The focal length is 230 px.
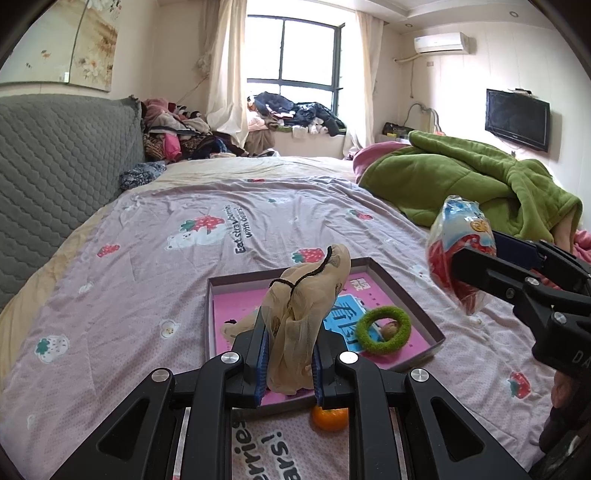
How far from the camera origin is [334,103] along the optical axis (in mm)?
3178

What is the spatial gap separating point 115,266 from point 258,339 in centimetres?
47.7

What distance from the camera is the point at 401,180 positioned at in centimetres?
75.6

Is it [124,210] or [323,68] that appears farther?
[323,68]

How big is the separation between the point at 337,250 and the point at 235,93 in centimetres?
258.5

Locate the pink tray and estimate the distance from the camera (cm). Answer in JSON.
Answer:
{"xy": [381, 294], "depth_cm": 37.5}

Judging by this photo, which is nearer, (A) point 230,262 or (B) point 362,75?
(A) point 230,262

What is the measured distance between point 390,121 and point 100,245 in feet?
11.38

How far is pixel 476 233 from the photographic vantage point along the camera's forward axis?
0.10 metres

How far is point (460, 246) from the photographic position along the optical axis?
0.346 feet

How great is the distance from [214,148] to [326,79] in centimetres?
239.9

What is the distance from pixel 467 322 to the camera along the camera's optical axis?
29.9 centimetres

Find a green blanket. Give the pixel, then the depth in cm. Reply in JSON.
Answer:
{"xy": [464, 184], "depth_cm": 56.1}

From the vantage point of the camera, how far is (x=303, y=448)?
6.20 inches

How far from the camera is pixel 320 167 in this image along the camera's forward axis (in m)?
1.34

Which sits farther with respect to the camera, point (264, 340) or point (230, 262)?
point (230, 262)

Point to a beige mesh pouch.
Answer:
(305, 311)

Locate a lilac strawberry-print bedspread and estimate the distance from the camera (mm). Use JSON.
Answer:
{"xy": [183, 259], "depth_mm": 434}

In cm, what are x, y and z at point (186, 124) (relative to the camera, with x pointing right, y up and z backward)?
(-95.9, 104.9, -171.6)

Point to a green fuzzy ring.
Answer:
(385,330)

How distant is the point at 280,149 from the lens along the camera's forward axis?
2.72 m

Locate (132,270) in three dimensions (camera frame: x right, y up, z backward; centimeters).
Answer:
(-33.0, -5.6, -38.3)
